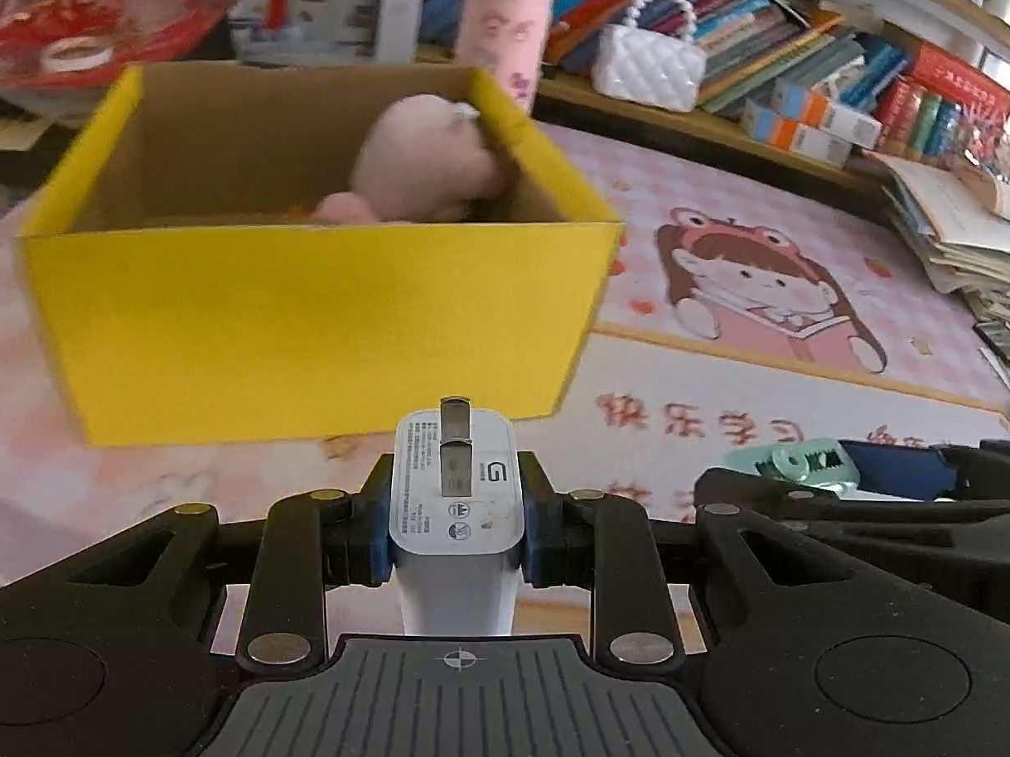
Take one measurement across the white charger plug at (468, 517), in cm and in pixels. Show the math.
True size ≈ 2.4 cm
Opposite edges: (390, 517), (523, 517)
Size in pixels = 523 - 390 = 133 px
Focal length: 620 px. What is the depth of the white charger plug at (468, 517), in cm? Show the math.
Depth = focal length × true size / size in pixels = 620 × 2.4 / 133 = 11.2 cm
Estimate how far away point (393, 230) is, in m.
0.219
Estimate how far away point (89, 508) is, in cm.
22.6
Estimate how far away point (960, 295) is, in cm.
56.1
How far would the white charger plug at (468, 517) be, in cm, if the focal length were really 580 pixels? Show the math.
Depth = focal length × true size / size in pixels = 580 × 2.4 / 133 = 10.5 cm
